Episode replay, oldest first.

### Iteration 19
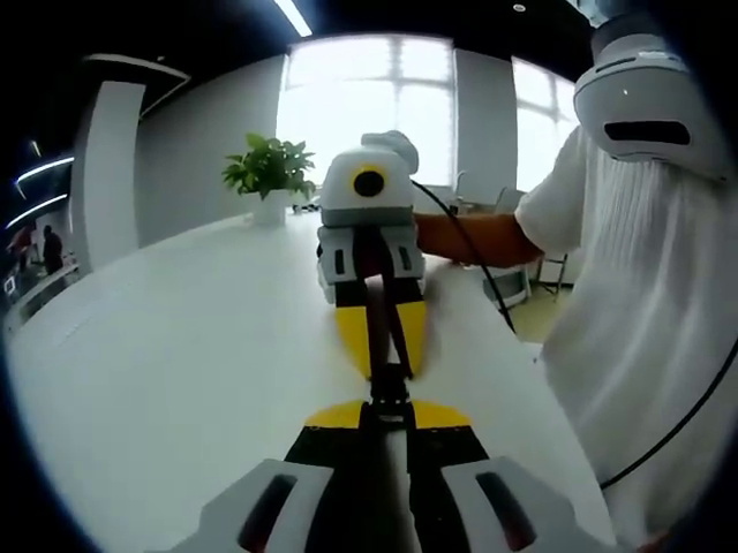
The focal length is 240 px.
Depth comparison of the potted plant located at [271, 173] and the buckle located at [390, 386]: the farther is the potted plant.
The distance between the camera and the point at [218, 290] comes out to 9.9 inches.
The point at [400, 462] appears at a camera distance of 3.7 inches.

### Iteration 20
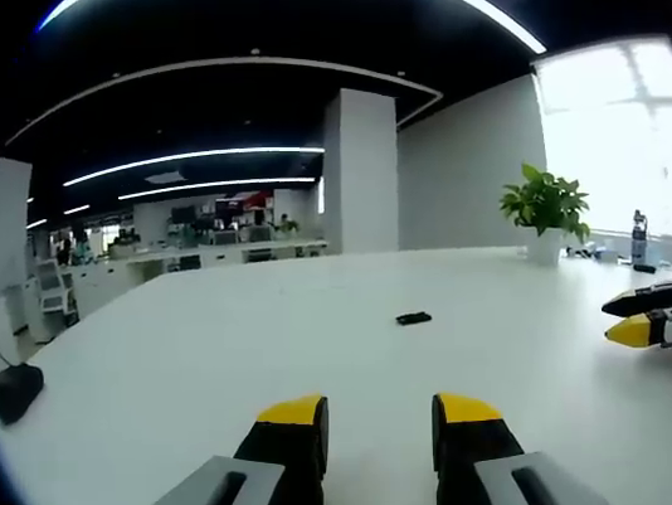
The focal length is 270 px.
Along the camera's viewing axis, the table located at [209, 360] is 7.8 inches out.
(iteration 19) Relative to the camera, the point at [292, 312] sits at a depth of 8.7 inches.
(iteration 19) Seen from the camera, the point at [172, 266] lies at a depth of 13.9 inches.
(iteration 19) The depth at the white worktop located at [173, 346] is 5.7 inches.
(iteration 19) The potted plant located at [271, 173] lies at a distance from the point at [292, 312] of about 29.5 inches.
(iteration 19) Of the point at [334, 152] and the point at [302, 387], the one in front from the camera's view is the point at [302, 387].
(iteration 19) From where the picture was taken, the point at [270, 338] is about 7.1 inches away.
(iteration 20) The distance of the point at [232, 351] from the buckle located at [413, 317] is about 7.7 inches.
